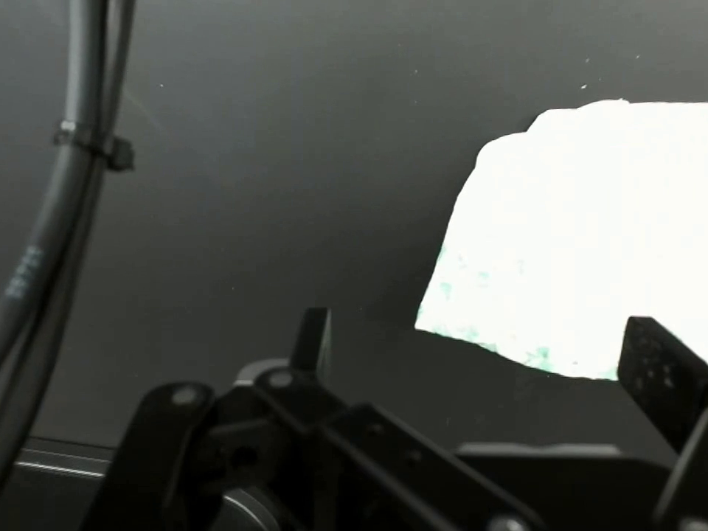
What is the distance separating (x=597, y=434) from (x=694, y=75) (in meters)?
0.225

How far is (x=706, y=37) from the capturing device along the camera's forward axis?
26.5 centimetres

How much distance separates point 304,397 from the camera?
10.9 centimetres

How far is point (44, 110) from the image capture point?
34.6cm

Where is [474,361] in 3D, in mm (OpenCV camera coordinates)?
(79, 63, 351)

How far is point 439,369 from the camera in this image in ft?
1.173

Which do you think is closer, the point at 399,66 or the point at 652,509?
the point at 652,509

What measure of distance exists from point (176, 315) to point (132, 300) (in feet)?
0.108

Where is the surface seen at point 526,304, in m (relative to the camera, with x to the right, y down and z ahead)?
(0.102, 0.023, 0.316)

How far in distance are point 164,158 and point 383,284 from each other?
0.517 feet

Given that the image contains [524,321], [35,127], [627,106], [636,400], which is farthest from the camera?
[35,127]

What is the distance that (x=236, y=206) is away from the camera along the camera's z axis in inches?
13.57

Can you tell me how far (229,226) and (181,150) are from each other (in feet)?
0.180

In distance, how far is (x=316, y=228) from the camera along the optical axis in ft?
1.115

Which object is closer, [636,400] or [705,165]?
[636,400]

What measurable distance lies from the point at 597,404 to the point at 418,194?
18.0cm

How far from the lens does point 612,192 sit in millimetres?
296

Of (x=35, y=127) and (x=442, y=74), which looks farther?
(x=35, y=127)

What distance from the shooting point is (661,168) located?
0.944 feet

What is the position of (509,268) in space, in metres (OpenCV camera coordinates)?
(0.091, 0.002, 0.314)

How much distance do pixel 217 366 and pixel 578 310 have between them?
9.67 inches

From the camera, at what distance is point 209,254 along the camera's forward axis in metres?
0.360

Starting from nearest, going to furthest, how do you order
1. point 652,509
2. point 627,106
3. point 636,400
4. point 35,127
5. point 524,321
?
point 652,509 → point 636,400 → point 627,106 → point 524,321 → point 35,127
